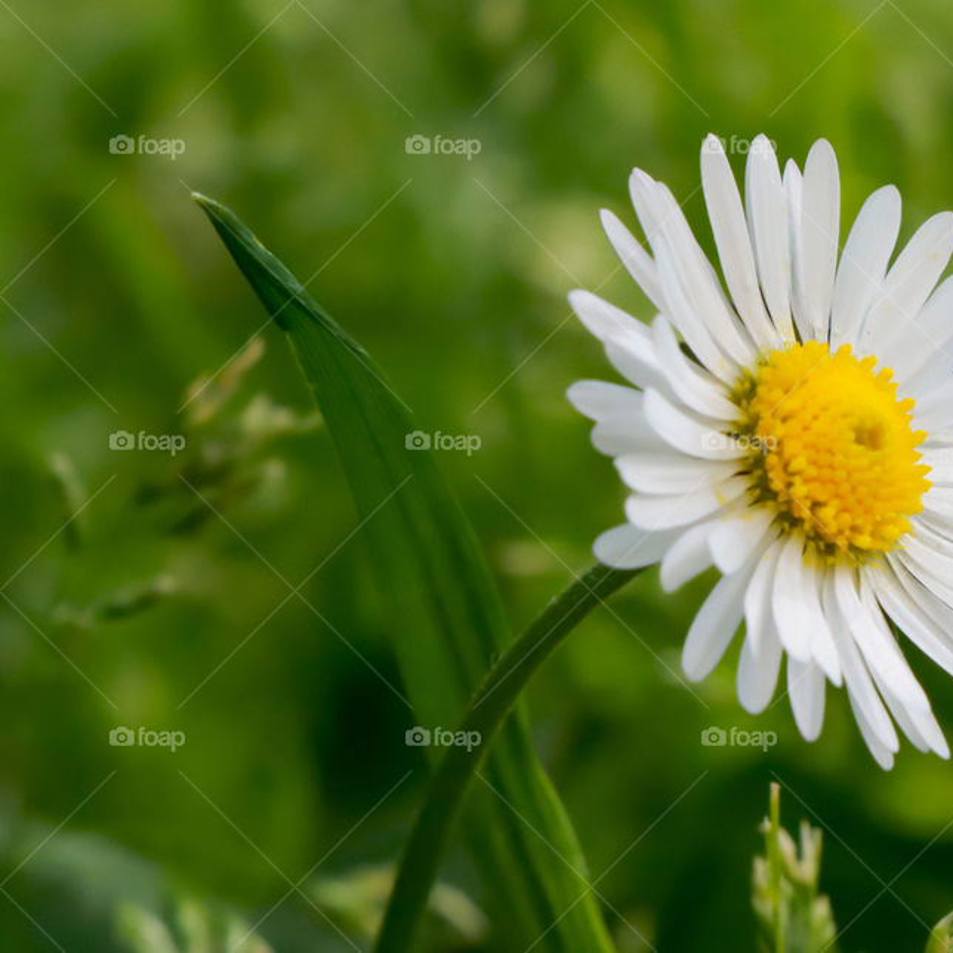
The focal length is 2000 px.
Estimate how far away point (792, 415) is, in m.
0.071
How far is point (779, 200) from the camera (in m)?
0.072
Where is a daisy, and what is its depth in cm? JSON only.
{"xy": [822, 452], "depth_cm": 7.0}
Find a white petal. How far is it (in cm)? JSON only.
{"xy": [734, 241], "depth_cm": 7.2}
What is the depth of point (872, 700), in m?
0.065
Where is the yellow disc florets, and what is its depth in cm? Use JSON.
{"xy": [833, 449], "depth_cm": 7.0}
